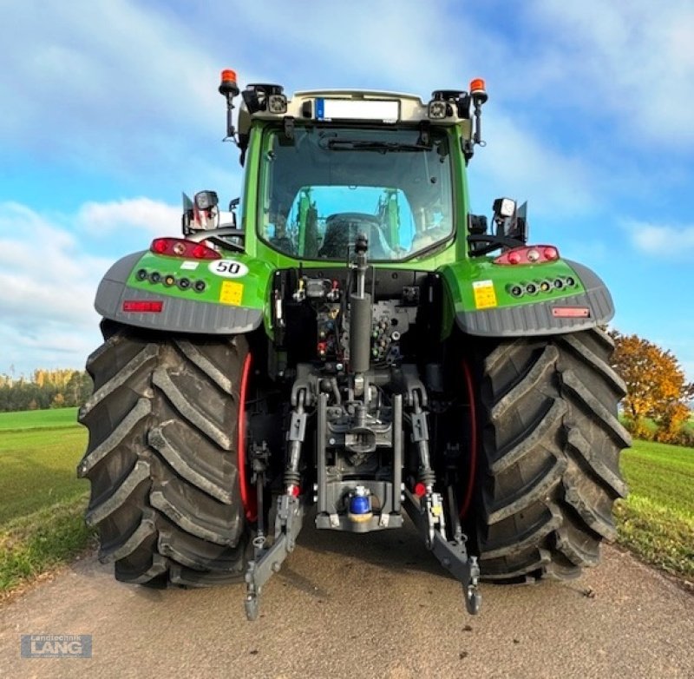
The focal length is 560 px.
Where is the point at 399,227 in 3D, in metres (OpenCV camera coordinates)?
(0.34, -0.74, 3.67)

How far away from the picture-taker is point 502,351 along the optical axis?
8.78 feet

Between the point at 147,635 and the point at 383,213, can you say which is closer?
the point at 147,635

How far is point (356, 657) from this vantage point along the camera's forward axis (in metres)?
2.30

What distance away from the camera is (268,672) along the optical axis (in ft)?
7.26

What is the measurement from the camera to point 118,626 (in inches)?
103

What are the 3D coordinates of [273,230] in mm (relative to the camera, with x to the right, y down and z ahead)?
(-478, -710, 3645)

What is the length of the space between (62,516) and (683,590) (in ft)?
15.4

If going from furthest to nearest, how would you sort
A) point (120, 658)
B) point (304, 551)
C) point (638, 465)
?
point (638, 465), point (304, 551), point (120, 658)

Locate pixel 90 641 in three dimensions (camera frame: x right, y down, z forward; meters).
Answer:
(-1.15, 1.35, 2.50)

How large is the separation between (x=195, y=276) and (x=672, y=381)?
44.6 metres

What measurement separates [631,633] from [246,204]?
310 cm

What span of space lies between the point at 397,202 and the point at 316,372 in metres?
1.33

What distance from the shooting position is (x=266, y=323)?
9.86 ft

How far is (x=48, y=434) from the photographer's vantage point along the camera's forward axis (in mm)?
28016

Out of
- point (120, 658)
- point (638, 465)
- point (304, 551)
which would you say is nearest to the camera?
point (120, 658)

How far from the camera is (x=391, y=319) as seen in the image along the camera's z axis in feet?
10.9

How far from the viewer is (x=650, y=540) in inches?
147

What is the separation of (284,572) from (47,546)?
184 centimetres

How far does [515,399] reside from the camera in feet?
8.36

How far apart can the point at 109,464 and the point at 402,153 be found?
2.53 metres

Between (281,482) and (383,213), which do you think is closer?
(281,482)

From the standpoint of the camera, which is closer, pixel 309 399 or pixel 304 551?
pixel 309 399
